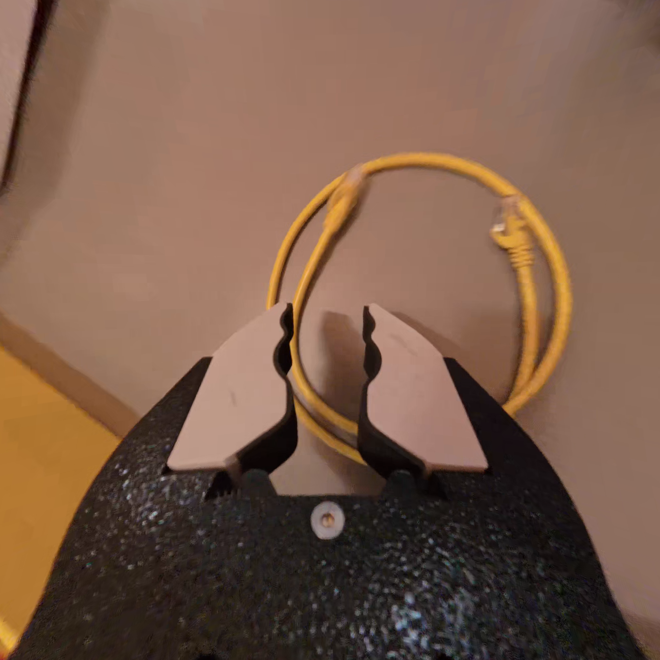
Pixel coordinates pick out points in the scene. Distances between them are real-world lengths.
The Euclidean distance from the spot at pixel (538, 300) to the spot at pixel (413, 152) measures 0.116 m.
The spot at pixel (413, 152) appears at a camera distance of 0.172 m.
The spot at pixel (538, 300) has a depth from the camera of 0.156 m.
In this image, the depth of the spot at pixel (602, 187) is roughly 0.152 m.
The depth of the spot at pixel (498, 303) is 0.160 m.
